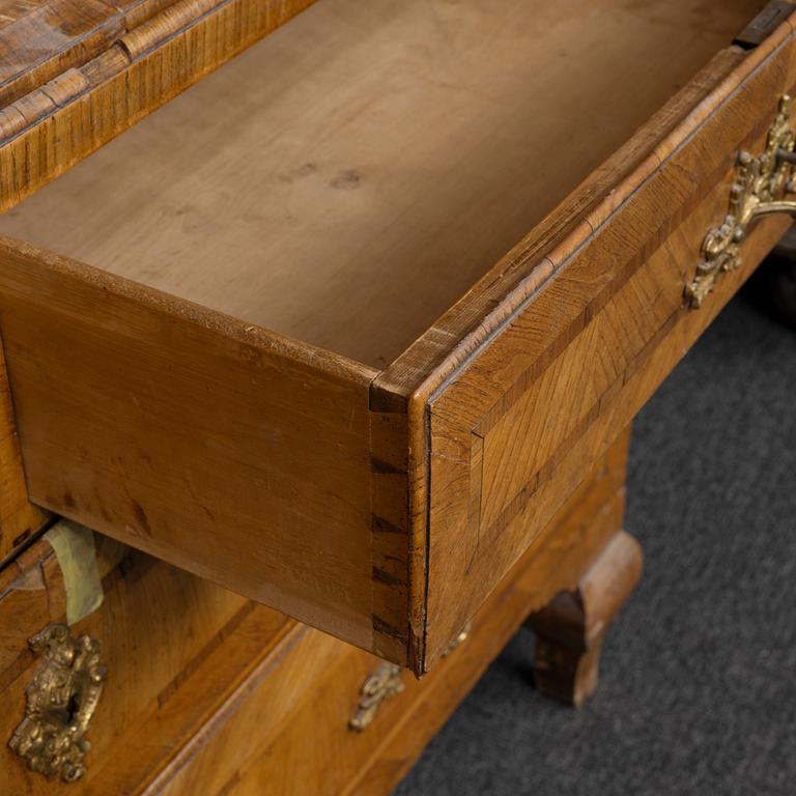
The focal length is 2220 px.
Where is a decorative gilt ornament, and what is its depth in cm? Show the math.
Pixel: (60, 704)
Endpoints: (50, 776), (68, 629)
Apparent size = √((68 - 50)² + (776 - 629)²) = 148 px
Real size ≈ 9.5 cm
Distance = focal length × real size / apparent size = 2220 × 9.5 / 148 = 142.5 cm
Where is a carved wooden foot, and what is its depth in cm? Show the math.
Pixel: (584, 622)
Endpoints: (546, 694), (629, 535)
Apparent size = √((629 - 546)² + (694 - 535)²) = 179 px
Real size ≈ 16.0 cm
Distance = focal length × real size / apparent size = 2220 × 16.0 / 179 = 198.4 cm
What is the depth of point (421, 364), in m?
1.171
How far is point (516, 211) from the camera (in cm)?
143.7
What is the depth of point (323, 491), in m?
1.211
